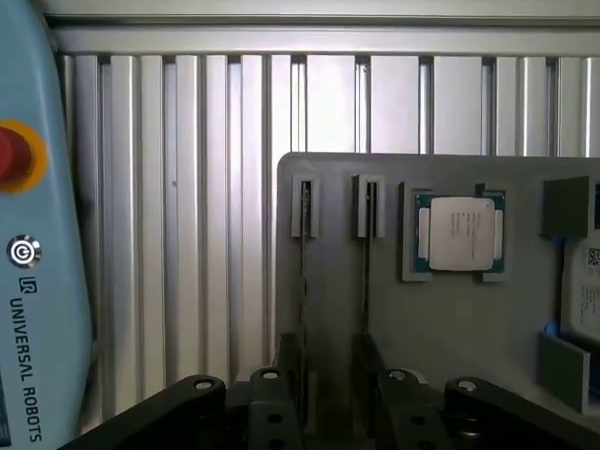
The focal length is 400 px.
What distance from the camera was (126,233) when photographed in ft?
0.80

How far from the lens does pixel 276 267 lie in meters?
0.24

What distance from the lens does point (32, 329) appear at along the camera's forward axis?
0.675ft

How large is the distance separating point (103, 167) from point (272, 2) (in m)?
0.15

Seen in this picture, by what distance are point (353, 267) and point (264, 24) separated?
0.16 m

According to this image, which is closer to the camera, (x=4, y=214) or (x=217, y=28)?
(x=4, y=214)

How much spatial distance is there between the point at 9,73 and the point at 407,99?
22.0 centimetres

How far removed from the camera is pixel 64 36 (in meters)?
0.24

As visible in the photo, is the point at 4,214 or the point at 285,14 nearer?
the point at 4,214

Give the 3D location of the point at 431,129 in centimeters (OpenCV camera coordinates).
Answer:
(8.2, -6.0, 24.7)

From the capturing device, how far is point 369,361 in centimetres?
12.4

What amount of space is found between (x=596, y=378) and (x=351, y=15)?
248mm

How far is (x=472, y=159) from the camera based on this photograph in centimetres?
23.9

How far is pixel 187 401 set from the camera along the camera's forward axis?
0.09 meters

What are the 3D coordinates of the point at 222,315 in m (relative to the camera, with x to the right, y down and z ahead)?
(-0.049, 0.057, 0.246)

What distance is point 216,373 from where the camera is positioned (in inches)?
9.68
